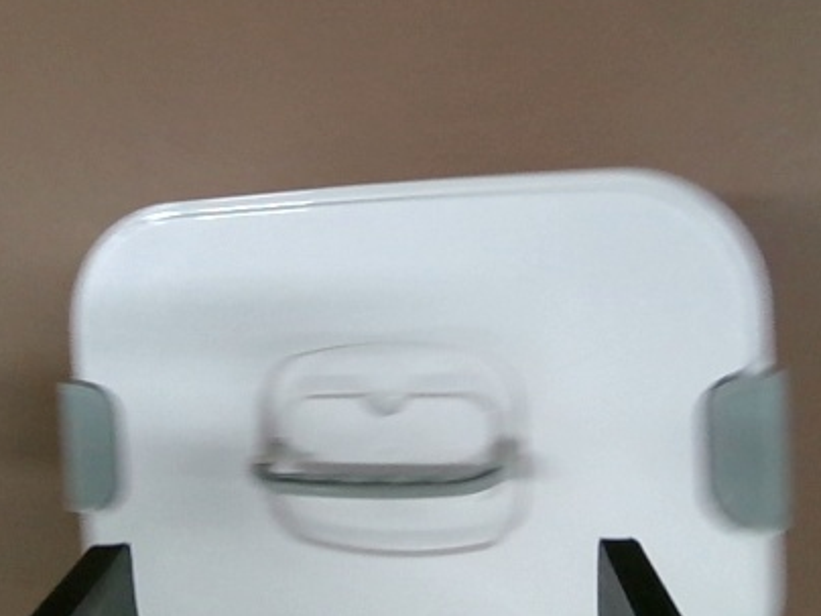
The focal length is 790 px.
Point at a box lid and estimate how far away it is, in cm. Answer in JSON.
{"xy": [415, 287], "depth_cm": 35.3}
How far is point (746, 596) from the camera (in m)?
0.32
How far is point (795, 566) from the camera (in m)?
0.47
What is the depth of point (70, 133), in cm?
56.6
